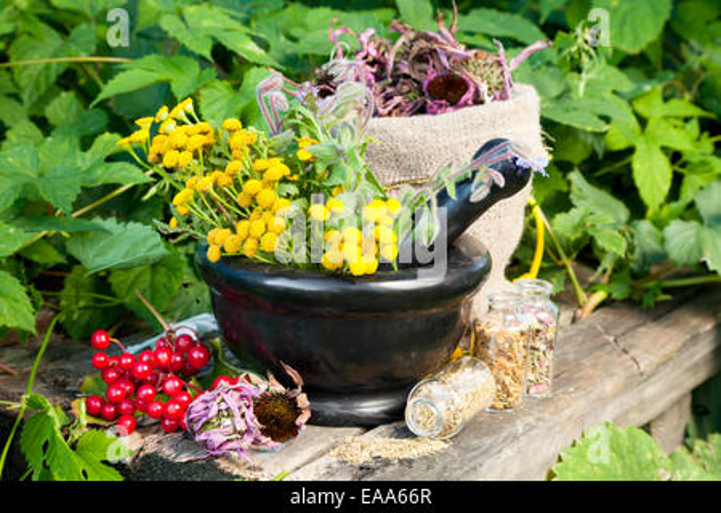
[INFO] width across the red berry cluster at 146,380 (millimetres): 79
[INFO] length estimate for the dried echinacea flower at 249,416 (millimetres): 68
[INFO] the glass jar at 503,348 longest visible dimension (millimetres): 71
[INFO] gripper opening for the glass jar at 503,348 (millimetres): 32
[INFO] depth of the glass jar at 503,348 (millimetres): 701
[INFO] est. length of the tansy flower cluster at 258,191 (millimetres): 165
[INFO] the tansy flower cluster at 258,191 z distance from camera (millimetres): 636
